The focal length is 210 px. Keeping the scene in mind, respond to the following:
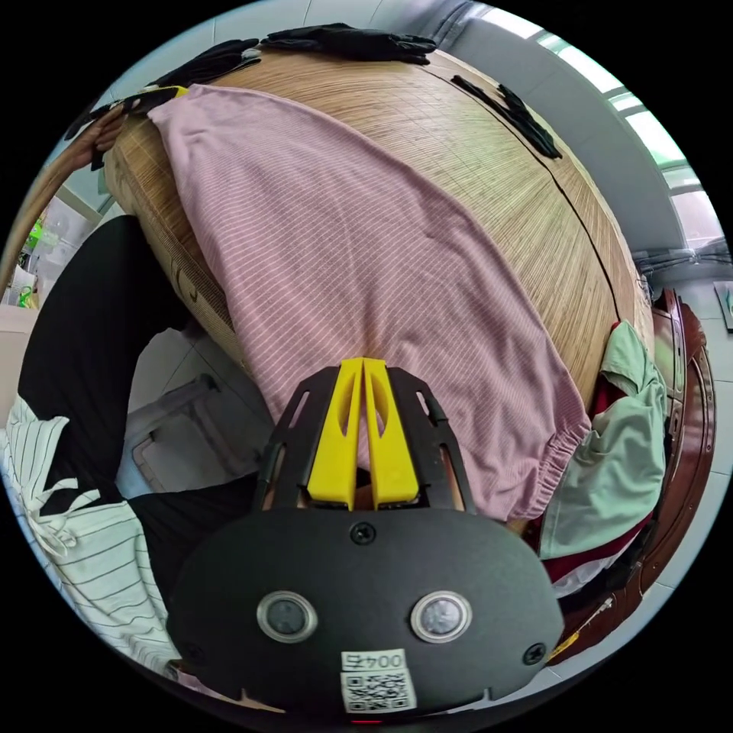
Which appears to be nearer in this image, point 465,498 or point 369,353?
point 465,498

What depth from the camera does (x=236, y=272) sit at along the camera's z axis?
0.123 meters

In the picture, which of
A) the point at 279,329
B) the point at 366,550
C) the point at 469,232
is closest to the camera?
the point at 366,550

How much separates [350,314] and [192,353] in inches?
29.42

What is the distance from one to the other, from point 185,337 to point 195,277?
0.666 metres

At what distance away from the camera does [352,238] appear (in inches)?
6.06

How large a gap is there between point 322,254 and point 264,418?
679mm

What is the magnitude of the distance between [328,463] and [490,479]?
21.6cm

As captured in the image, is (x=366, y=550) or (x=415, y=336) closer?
(x=366, y=550)

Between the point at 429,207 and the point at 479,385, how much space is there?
184 mm

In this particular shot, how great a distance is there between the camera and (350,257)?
15.3cm

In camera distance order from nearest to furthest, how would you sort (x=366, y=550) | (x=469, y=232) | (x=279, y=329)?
(x=366, y=550) → (x=279, y=329) → (x=469, y=232)

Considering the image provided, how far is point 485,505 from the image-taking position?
0.643 feet

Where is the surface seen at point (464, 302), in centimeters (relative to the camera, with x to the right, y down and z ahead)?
(9.1, -6.5, 17.9)

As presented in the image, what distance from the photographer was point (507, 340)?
19.2 cm

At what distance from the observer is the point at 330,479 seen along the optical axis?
0.063m

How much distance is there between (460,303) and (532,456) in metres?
0.229

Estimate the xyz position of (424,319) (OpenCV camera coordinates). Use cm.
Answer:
(4.7, -4.3, 16.6)

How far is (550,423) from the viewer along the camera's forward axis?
0.222 m

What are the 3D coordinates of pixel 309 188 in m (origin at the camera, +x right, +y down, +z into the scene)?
(-0.051, -0.163, 0.142)

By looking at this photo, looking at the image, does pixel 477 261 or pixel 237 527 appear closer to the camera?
pixel 237 527

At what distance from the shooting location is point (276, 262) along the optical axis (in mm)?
139

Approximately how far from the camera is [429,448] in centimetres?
7.1
